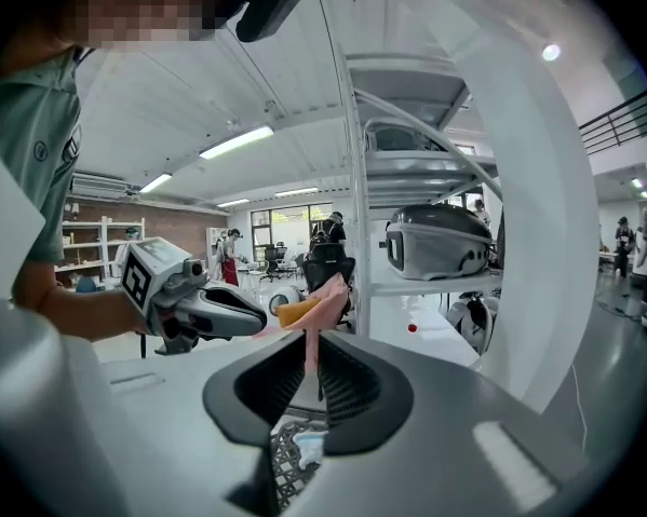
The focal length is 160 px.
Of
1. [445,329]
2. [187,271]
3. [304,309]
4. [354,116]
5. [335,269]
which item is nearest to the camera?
[187,271]

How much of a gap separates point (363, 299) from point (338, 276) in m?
0.991

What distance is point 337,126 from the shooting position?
2.172m

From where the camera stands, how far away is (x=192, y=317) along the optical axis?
150 millimetres

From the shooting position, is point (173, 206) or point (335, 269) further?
point (173, 206)

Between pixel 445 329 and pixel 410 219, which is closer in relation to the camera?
pixel 410 219

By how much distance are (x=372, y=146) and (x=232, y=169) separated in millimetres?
3830

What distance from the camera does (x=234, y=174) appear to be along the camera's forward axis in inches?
133.46

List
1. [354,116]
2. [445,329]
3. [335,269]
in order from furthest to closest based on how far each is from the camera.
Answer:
[335,269], [445,329], [354,116]

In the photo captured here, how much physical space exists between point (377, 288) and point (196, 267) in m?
0.465

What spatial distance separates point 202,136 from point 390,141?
290.3 cm

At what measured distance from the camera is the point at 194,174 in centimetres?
294.8

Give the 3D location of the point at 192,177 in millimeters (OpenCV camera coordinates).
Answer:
(-3175, -1989, 3069)

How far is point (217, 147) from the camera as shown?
5.710 ft

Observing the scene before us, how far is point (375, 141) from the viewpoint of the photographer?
537 millimetres

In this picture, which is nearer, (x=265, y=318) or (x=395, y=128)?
(x=265, y=318)

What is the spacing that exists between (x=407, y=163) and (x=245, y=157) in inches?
133.58

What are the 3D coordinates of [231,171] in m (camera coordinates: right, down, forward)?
(-2.129, -2.054, 3.223)

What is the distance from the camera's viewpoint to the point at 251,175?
3600 mm

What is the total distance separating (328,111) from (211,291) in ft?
8.235

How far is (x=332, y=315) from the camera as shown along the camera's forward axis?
101.6 centimetres

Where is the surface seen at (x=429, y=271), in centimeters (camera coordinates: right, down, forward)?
(34.3, 4.2, 48.2)

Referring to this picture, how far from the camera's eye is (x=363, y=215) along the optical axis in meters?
0.447
